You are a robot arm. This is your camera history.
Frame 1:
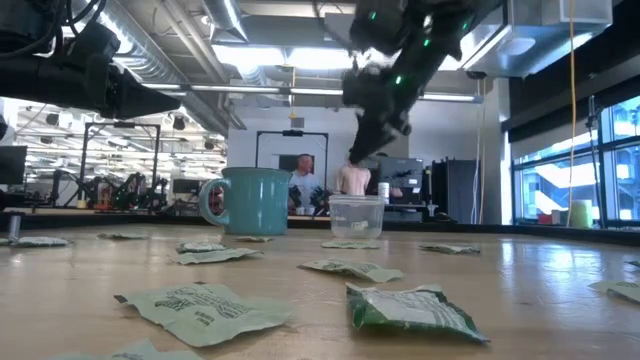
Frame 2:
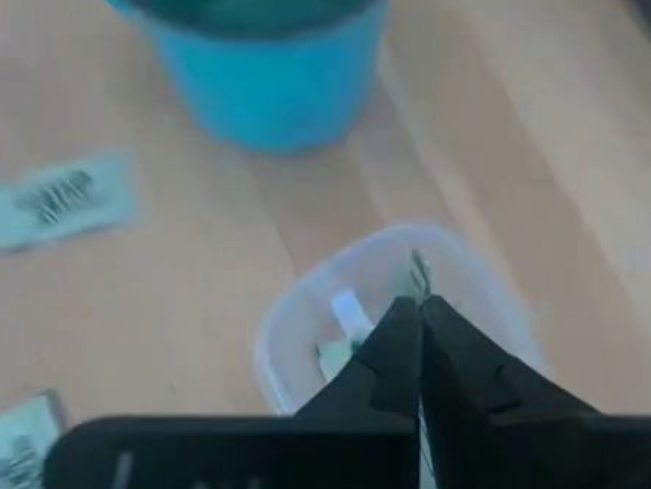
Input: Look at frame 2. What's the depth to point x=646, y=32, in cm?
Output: 25.8
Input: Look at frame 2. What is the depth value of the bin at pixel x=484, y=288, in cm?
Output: 21.8
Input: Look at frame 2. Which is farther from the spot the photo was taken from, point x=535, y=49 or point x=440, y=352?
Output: point x=535, y=49
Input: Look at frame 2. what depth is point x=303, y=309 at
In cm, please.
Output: 21.5
